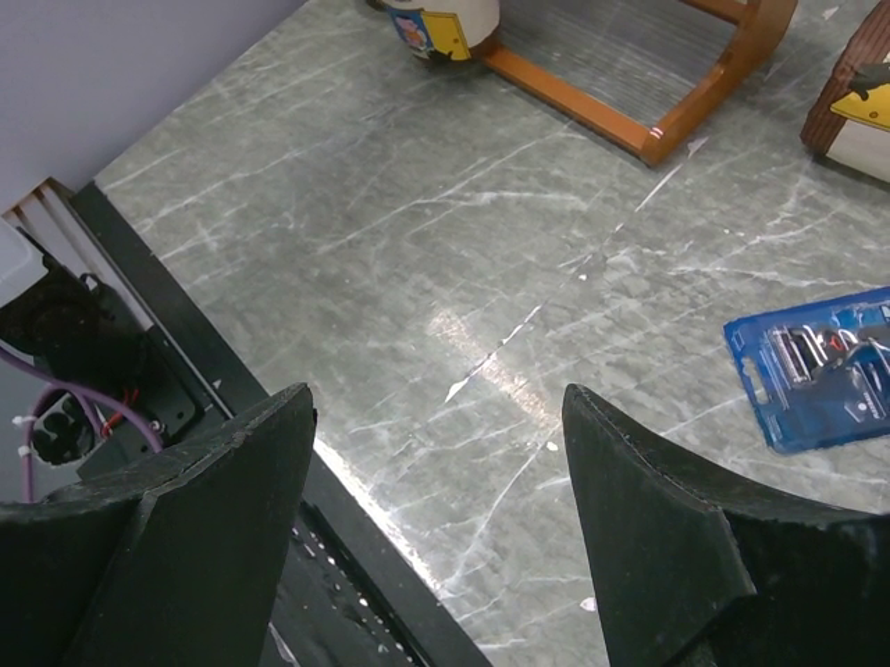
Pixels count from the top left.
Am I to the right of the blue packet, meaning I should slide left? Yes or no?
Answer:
no
